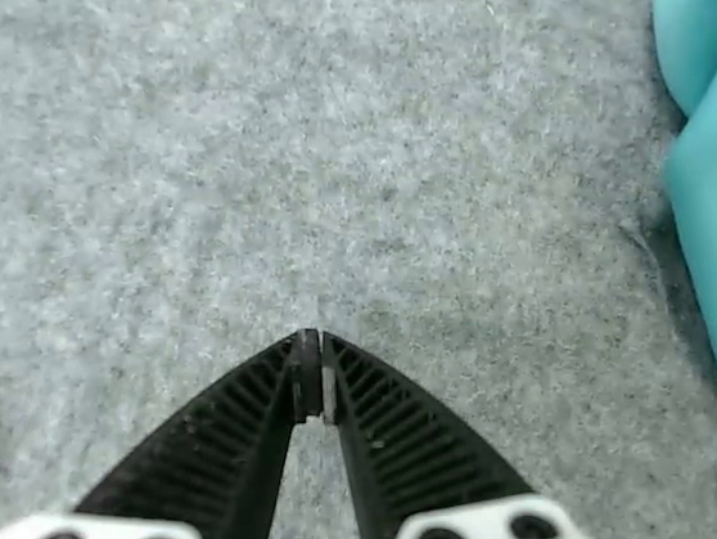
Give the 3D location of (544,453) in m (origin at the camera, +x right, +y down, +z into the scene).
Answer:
(0.046, 0.045, 0.148)

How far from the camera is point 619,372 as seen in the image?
0.15 meters

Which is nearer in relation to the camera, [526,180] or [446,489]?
[446,489]

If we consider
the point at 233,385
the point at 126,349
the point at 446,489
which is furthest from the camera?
the point at 126,349

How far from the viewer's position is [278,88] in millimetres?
147

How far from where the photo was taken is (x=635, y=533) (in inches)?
5.85

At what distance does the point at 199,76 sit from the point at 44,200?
1.95 inches

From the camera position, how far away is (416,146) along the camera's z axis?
149mm

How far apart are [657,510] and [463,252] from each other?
79 mm

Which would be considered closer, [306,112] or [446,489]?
[446,489]

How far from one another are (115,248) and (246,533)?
8.4 cm

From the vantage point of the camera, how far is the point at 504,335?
0.15m

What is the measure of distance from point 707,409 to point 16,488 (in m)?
0.17

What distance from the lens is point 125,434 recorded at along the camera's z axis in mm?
144

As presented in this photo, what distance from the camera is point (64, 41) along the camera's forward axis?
0.475 ft

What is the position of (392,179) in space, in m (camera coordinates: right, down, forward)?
(0.009, -0.023, 0.148)

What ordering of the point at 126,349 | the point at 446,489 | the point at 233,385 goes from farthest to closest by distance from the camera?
the point at 126,349, the point at 233,385, the point at 446,489

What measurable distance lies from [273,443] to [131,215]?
72mm

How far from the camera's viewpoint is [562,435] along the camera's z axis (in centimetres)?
14.8

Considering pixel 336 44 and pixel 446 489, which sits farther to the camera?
pixel 336 44

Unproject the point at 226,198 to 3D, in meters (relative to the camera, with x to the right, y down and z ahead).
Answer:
(-0.033, -0.018, 0.146)

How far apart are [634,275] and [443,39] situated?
77 millimetres

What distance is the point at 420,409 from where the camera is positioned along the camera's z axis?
103 mm
